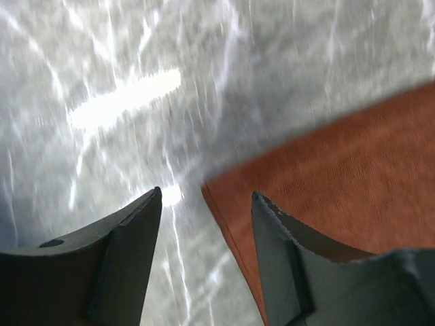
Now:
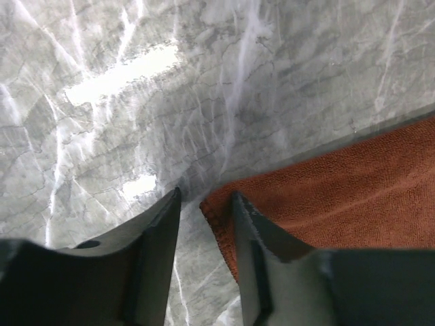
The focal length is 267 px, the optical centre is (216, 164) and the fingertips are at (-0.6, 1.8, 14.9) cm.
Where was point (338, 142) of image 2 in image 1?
[300, 117]
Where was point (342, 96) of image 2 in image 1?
[300, 83]
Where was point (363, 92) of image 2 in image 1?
[315, 79]
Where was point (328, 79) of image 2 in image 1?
[289, 70]
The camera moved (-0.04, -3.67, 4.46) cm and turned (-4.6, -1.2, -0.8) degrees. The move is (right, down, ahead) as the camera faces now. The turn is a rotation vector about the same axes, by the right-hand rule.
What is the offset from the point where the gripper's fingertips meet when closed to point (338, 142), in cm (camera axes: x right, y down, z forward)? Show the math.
Same point in image 1: (300, 117)
Lens distortion: small
With the camera's turn undone = (300, 117) rotated by (4.6, 1.2, 0.8) degrees = (309, 95)
Shift in y = 95 - 142 = -47 px
Pixels from centre = 95 - 164 = -69 px
Depth = (focal length · move down - pixels from centre · move ahead) / shift = (267 · (-3.67) - (-69) · 4.46) / (-47) = (-979.89 - (-307.74)) / (-47) = -672.15 / (-47) = 14.3 cm
Right of the camera = (x - centre x) · depth / focal length = (338 - 216) · 14.3 / 267 = 6.5 cm
Down from the camera = (y - centre y) · depth / focal length = (142 - 164) · 14.3 / 267 = -1.2 cm
From the fingertips = (right, down, depth) - fingertips = (6.5, -1.2, 14.3) - (-0.6, 1.8, 14.9) = (7.1, -3.0, -0.6) cm
Between the fingers? no
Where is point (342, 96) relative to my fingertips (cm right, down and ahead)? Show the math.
Same point in image 1: (300, 83)
Lens distortion: small
With the camera's turn undone = (300, 83) rotated by (4.6, 1.2, 0.8) degrees = (310, 60)
Shift in y = 60 - 96 = -36 px
Pixels from centre = 60 - 164 = -104 px
Depth = (focal length · move down - pixels from centre · move ahead) / shift = (267 · (-3.67) - (-104) · 4.46) / (-36) = (-979.89 - (-463.84)) / (-36) = -516.05 / (-36) = 14.3 cm
Right of the camera = (x - centre x) · depth / focal length = (342 - 216) · 14.3 / 267 = 6.7 cm
Down from the camera = (y - centre y) · depth / focal length = (96 - 164) · 14.3 / 267 = -3.6 cm
From the fingertips = (right, down, depth) - fingertips = (6.7, -3.6, 14.3) - (-0.6, 1.8, 14.9) = (7.3, -5.4, -0.6) cm
Between the fingers? no
